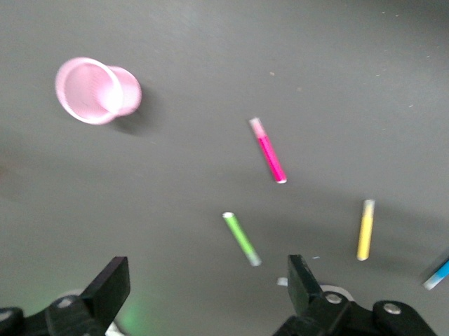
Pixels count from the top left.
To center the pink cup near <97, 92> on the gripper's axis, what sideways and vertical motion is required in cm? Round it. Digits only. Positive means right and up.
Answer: -22, +17
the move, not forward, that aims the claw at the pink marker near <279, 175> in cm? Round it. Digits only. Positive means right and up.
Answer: +11, +2
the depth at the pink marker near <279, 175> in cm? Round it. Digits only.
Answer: 51
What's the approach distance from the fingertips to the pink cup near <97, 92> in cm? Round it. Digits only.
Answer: 33
